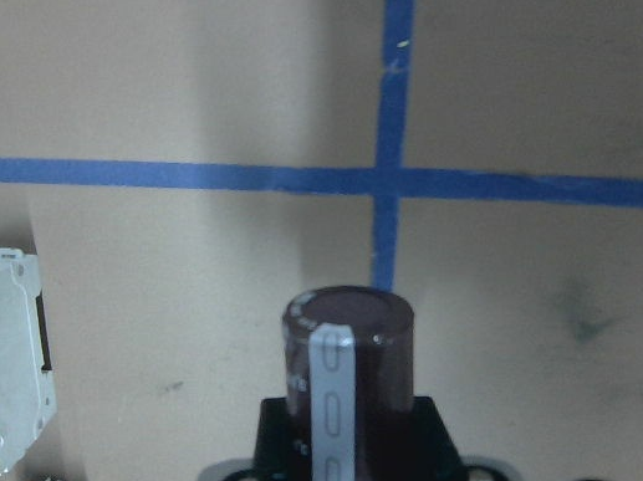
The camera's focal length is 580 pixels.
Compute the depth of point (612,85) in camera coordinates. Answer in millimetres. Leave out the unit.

194

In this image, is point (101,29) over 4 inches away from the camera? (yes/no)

yes

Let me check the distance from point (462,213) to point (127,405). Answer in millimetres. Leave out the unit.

160

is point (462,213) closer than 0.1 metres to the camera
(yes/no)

no

